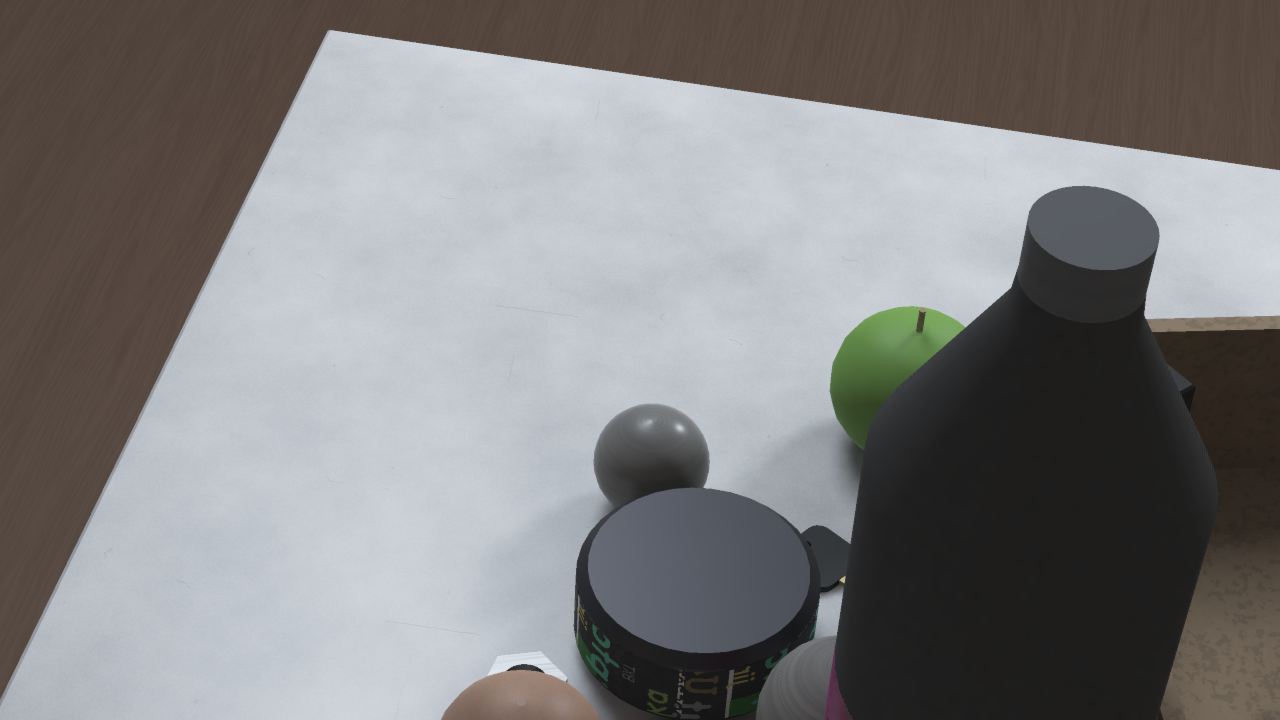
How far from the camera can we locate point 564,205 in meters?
1.051

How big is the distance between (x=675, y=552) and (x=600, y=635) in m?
0.042

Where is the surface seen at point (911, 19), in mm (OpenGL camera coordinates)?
(244, 306, -2222)

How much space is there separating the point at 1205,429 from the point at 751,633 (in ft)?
0.693

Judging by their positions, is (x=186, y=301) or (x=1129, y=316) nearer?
(x=1129, y=316)

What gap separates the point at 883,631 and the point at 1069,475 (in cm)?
7.3

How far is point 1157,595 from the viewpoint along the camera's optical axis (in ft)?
1.949

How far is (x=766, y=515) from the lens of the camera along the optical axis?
874 millimetres

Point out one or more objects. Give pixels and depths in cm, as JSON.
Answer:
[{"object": "ball", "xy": [649, 453], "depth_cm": 88.9}]

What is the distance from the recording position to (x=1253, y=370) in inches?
35.90

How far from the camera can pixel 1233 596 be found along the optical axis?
0.899 m

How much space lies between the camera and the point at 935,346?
0.913 m

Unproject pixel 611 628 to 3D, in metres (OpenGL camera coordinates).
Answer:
(-0.010, -0.091, -0.835)

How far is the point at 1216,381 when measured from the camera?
0.914m

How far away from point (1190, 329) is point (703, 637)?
0.216 metres

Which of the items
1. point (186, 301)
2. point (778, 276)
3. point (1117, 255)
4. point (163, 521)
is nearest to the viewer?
point (1117, 255)

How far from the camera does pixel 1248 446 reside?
94.0 cm

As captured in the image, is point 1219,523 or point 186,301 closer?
point 1219,523
